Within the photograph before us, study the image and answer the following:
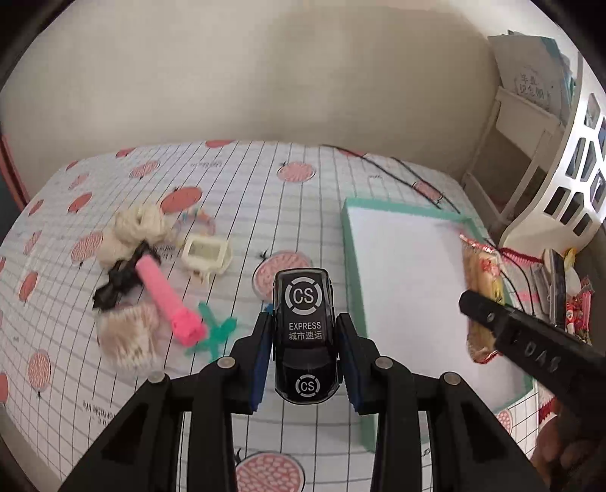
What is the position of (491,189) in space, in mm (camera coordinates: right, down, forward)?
(566, -213, 498)

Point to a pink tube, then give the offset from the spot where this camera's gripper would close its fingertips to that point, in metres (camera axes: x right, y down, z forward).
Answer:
(166,302), offset (-0.127, 0.005, 0.060)

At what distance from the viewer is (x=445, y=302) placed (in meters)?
0.245

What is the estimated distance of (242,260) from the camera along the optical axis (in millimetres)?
264

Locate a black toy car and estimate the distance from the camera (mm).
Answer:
[305, 332], 99 mm

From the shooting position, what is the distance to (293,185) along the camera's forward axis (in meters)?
0.362

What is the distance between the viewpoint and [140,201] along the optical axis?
320 millimetres

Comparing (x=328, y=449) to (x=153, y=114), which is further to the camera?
(x=153, y=114)

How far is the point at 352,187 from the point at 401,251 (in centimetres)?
14.7

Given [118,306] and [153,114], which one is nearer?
[118,306]

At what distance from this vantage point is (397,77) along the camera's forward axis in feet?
1.217

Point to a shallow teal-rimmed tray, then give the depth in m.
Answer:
(354, 265), 0.243 m

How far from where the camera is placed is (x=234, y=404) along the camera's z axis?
0.062m

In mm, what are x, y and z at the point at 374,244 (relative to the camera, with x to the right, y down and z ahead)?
(93, -20, 292)

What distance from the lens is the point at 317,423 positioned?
0.165m

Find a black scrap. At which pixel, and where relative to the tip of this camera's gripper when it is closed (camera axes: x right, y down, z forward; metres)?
(117, 283), offset (-0.206, -0.009, 0.070)

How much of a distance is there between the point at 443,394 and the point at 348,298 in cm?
18.9

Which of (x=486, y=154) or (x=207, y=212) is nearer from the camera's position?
(x=207, y=212)

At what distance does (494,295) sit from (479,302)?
0.71 inches

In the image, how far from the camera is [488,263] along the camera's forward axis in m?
0.132

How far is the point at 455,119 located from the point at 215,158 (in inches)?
22.87
